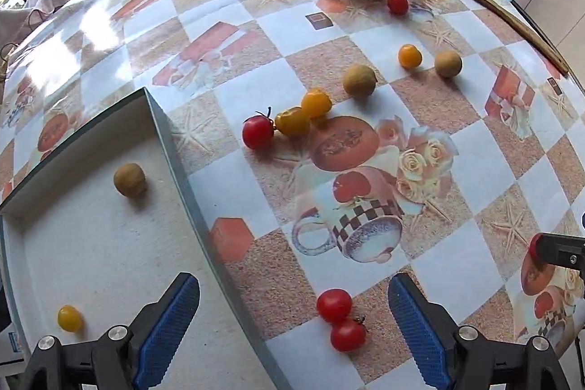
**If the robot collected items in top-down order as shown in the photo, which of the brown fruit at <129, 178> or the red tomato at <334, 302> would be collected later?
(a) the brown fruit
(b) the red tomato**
b

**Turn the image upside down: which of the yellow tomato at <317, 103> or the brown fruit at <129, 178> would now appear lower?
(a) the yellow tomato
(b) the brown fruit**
a

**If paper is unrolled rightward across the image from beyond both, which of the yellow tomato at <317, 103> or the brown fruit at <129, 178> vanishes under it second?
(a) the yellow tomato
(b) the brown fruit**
a

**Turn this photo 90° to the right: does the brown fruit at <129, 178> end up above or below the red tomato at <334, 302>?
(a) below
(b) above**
b

